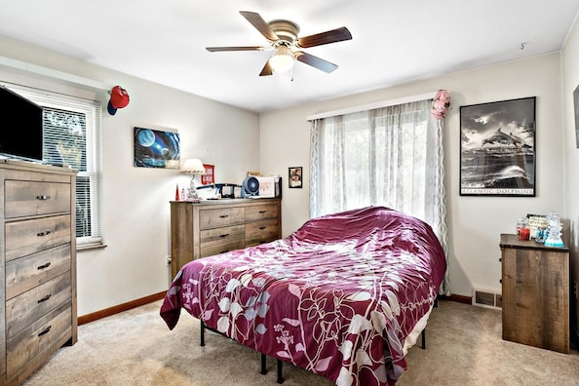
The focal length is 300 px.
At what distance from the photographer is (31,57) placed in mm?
2764

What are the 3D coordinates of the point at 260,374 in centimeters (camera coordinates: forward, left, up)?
(209, 20, -125)

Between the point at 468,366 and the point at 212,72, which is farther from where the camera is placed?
the point at 212,72

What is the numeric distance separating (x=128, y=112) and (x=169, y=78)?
60 cm

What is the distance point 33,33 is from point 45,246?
1764 millimetres

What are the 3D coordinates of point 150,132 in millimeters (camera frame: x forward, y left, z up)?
(3632, 1635, 719)

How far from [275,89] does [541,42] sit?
109 inches

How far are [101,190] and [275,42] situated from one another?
2338mm

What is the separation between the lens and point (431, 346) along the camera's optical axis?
7.85 feet

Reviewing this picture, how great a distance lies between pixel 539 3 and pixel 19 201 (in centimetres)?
378

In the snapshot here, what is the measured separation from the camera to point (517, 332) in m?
2.41

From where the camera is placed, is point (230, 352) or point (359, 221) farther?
point (359, 221)

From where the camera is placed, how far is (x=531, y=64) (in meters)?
2.95

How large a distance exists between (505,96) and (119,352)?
4.29m

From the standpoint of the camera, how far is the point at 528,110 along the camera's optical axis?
9.69 feet

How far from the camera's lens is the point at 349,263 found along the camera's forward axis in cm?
246

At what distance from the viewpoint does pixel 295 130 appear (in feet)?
15.5

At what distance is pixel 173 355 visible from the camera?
2.39m

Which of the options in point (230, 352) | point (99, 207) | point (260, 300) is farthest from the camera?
point (99, 207)

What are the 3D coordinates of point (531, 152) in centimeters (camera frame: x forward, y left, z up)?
(295, -241, 40)

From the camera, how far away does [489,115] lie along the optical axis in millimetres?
3145

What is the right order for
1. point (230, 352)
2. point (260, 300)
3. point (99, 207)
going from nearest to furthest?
point (260, 300)
point (230, 352)
point (99, 207)

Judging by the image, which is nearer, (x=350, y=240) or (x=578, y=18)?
(x=578, y=18)
